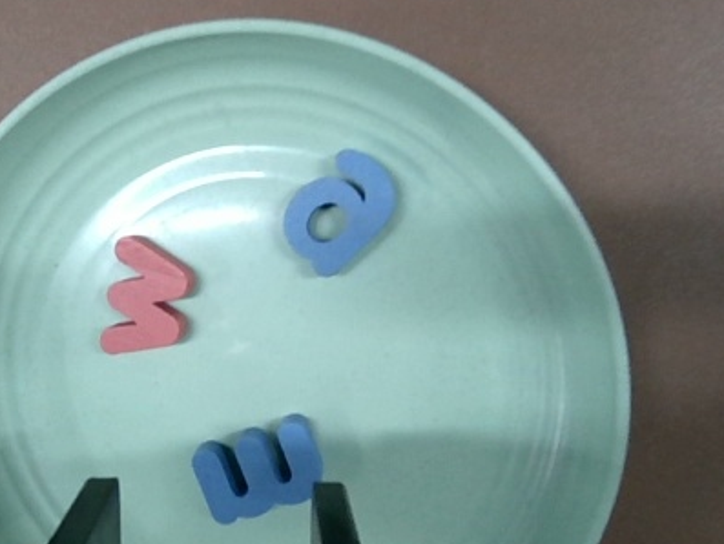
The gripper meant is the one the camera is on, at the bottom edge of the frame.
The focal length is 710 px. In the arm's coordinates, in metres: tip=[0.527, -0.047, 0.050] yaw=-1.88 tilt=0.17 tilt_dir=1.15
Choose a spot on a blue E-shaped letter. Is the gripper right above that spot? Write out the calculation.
Blue E-shaped letter: pixel (256, 466)
Going straight down, the gripper lands at: (249, 469)
Error right in the image ≈ 0.003 m
Error up in the image ≈ 0.001 m
Image right, in the arm's axes = (cos(yaw), sin(yaw)) = (cos(-1.88), sin(-1.88)) = (-0.304, -0.953)
Image up, in the arm's axes = (-sin(yaw), cos(yaw)) = (0.953, -0.304)
Move = error right × image right + error up × image up = 0.003 × (-0.304, -0.953) + 0.001 × (0.953, -0.304) = (0.000, -0.003) m
Target = tip + move = (0.527, -0.047) + (0.000, -0.003) = (0.527, -0.050) m
Distance to move = √(0.000² + (-0.003)²) = 0.003 m
Lined up (within 0.02 m)? 0.003 < 0.02, so yes
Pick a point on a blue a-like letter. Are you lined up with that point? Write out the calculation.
Blue a-like letter: pixel (343, 214)
Going straight down, the gripper lands at: (249, 469)
Error right in the image ≈ 0.028 m
Error up in the image ≈ 0.075 m
Image right, in the arm's axes = (cos(yaw), sin(yaw)) = (cos(-1.88), sin(-1.88)) = (-0.304, -0.953)
Image up, in the arm's axes = (-sin(yaw), cos(yaw)) = (0.953, -0.304)
Move = error right × image right + error up × image up = 0.028 × (-0.304, -0.953) + 0.075 × (0.953, -0.304) = (0.063, -0.049) m
Target = tip + move = (0.527, -0.047) + (0.063, -0.049) = (0.590, -0.096) m
Distance to move = √(0.063² + (-0.049)²) = 0.080 m
Lined up (within 0.02 m)? 0.080 ≥ 0.02, so no
